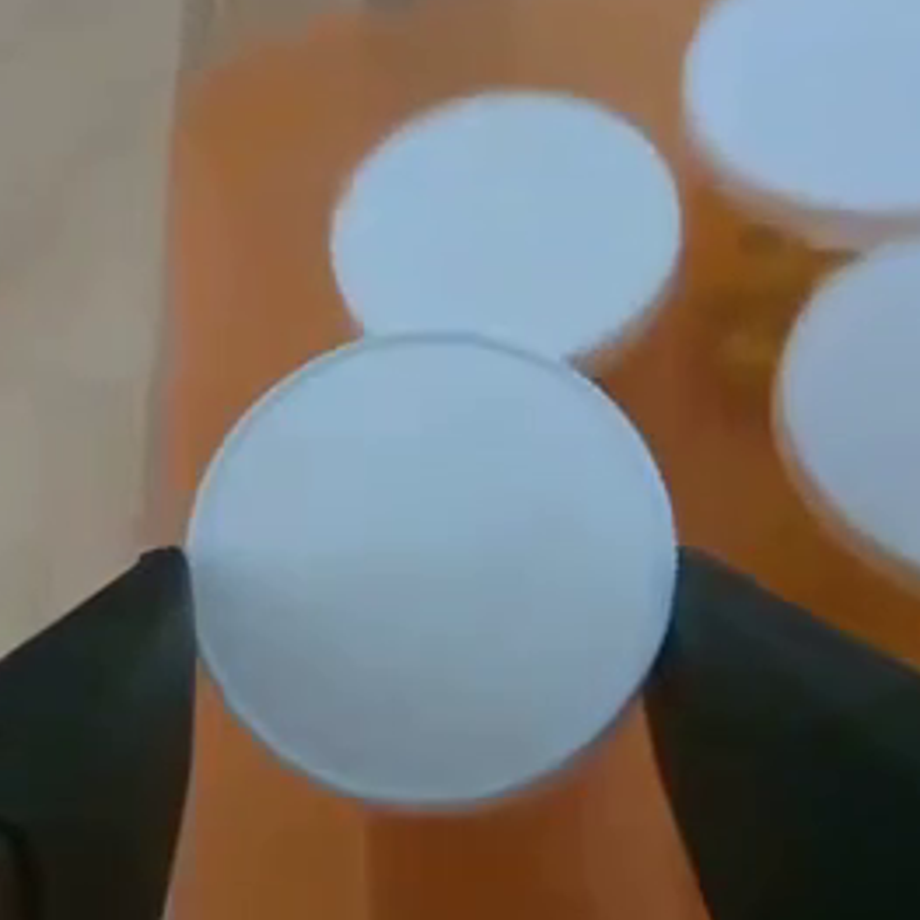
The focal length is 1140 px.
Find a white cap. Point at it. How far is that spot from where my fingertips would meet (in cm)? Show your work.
Where the fingertips would meet: pixel (420, 592), depth ~ 10.9 cm
White cap: pixel (428, 543), depth ~ 10.1 cm
Forward = object depth - fingertip depth = 10.1 - 10.9 = -0.8 cm
Right of the fingertips ~ 0.0 cm
Down from the fingertips ~ -0.6 cm
Total distance = sqrt(forward**2 + right**2 + down**2) = sqrt((-0.8)**2 + 0.0**2 + (-0.6)**2) = 1.0 cm
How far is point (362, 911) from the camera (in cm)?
17.8
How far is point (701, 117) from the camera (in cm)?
15.1
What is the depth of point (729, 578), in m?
0.097
